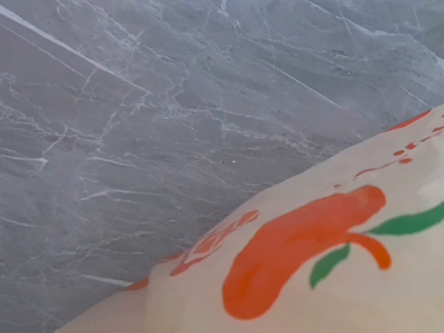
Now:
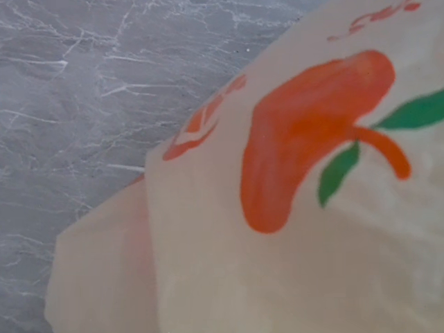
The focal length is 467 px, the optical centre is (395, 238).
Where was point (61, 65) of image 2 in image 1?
[40, 163]
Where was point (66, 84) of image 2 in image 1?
[43, 185]
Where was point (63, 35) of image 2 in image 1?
[45, 130]
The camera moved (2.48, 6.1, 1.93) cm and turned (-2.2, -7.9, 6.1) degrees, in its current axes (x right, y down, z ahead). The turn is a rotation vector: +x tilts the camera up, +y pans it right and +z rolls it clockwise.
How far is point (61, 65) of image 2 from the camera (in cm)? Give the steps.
Match in image 1: (40, 163)
Lens distortion: small, but non-square pixels can throw off triangulation
Estimated depth ≈ 26.2 cm
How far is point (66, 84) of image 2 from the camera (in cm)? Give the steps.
Match in image 1: (43, 185)
Lens distortion: small, but non-square pixels can throw off triangulation
Estimated depth ≈ 25.9 cm
